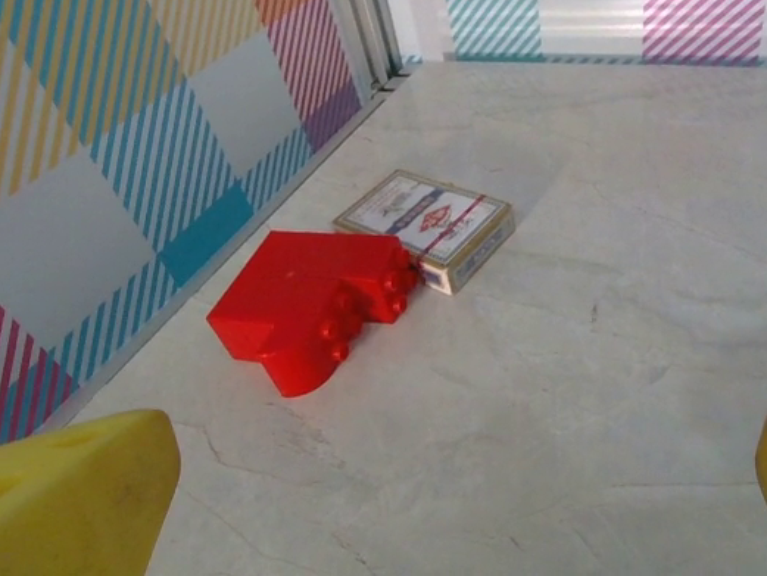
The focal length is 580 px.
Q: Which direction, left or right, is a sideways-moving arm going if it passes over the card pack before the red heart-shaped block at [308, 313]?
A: left
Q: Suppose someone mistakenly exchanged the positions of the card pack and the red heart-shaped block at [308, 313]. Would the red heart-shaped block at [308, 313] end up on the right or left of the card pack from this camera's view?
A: right
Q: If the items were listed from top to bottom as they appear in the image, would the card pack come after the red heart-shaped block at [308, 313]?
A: no
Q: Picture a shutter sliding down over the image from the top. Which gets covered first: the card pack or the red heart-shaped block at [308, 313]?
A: the card pack
